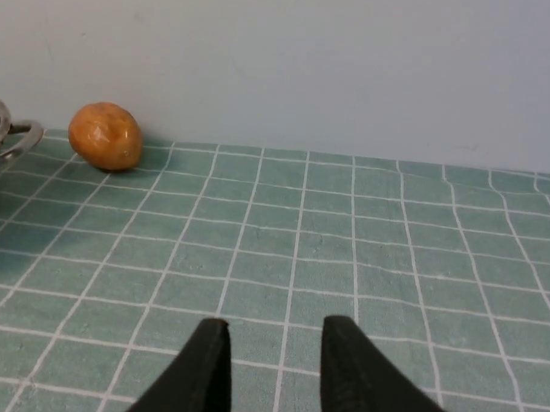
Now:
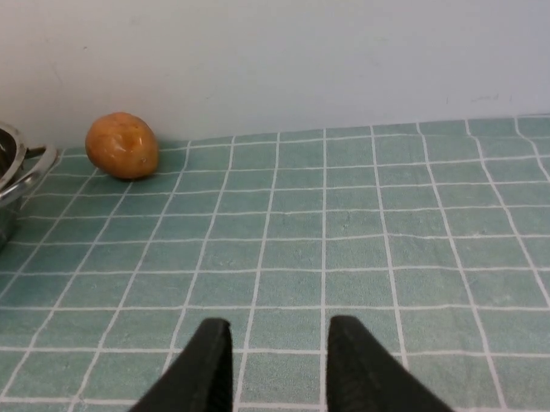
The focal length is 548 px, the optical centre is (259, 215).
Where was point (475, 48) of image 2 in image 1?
[462, 98]
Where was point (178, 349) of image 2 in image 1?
[140, 346]
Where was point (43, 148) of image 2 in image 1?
[28, 126]
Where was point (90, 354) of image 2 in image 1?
[46, 338]
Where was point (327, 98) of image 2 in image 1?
[315, 122]
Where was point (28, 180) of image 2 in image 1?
[9, 156]
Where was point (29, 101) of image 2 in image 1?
[17, 77]
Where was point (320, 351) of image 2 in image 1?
[278, 366]
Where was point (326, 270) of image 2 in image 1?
[293, 289]
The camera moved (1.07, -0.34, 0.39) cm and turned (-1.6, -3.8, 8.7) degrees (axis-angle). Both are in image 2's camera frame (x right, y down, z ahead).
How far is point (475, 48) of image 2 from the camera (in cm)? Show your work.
Same point in image 1: (462, 98)
Lens distortion: small
With the camera's turn undone = (462, 98) rotated by (1.6, 3.8, -8.7) degrees = (484, 45)
Parallax in x = 484 − 475 = 9 px, too small to triangulate
Depth by eye ≈ 52.4 cm
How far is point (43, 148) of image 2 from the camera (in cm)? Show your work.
Same point in image 1: (28, 126)
Lens distortion: small
With the camera's turn undone = (28, 126) rotated by (1.6, 3.8, -8.7) degrees = (57, 145)
Parallax in x = 57 − 43 = 14 px
Pixels from centre = 57 − 259 = -202 px
Depth = (focal length × move right − pixels from centre × move ahead) / parallax = (548 × 1.07 − (-202) × 0.39) / 14 = (586.36 − (-78.78)) / 14 = 665.14 / 14 = 47.5 cm
